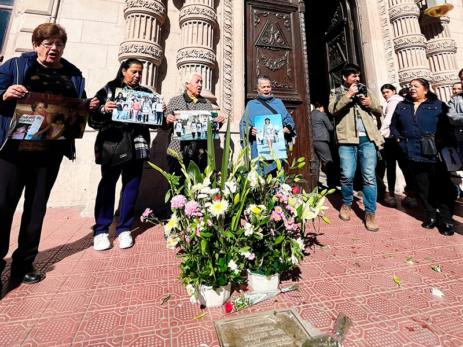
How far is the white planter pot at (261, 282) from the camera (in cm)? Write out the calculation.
Edge pixels: (247, 279), (279, 283)
True span ~ 25.0 cm
Span in pixels = sqrt((279 - 247)**2 + (283 - 279)**2) = 32 px
Focal length ~ 210 px
Distance = focal length * true span / span in pixels = 210 * 25.0 / 32 = 164.1 cm
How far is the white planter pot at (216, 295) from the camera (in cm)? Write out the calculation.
Edge pixels: (197, 296), (230, 295)
True span ~ 23.2 cm
Span in pixels = sqrt((230 - 197)**2 + (296 - 295)**2) = 33 px
Distance = focal length * true span / span in pixels = 210 * 23.2 / 33 = 147.6 cm
